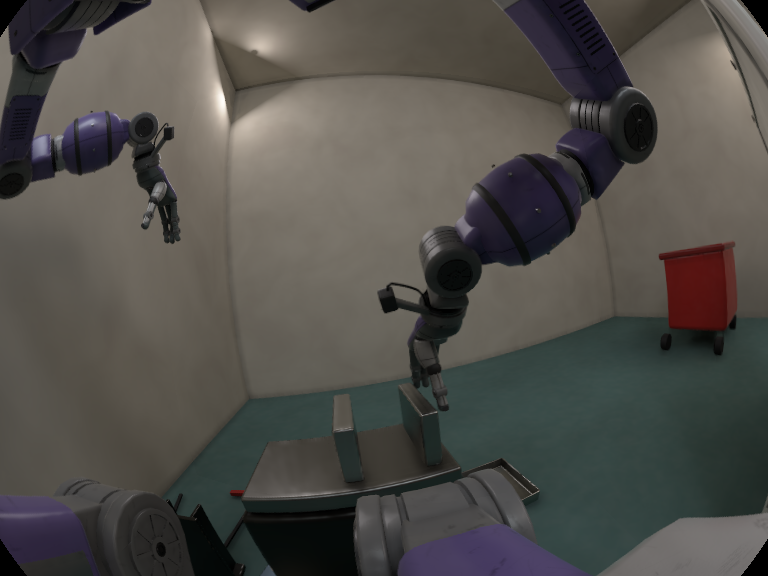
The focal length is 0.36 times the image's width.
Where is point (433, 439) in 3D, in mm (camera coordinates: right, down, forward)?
(64, 196, 317)

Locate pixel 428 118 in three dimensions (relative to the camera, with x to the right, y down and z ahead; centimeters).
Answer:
(36.2, -137.8, 193.9)

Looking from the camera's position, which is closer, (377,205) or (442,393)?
(442,393)

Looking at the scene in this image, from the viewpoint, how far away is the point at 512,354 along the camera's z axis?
1.863m

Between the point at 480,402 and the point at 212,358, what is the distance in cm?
137.3

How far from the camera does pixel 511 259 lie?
0.273m

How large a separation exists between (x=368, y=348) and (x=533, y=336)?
1.320 m

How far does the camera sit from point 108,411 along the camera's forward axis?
1.446ft

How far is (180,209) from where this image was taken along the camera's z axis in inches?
40.81

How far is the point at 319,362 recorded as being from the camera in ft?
5.627

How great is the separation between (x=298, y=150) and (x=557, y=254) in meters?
2.255

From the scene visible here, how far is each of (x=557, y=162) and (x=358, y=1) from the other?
1941 mm

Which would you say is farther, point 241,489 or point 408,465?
point 241,489

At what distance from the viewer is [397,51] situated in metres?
1.623

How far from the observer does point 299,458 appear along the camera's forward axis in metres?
0.367

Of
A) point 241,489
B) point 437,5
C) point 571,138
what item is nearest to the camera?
point 571,138

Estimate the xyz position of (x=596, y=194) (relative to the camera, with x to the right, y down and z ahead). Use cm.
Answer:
(24.6, -10.8, 24.2)

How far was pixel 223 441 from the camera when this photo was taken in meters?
0.991

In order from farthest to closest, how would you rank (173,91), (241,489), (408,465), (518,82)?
1. (518,82)
2. (173,91)
3. (241,489)
4. (408,465)

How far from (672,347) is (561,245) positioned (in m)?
1.332

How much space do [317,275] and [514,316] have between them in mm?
1476

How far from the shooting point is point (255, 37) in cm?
120.6

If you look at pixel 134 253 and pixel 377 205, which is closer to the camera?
pixel 134 253
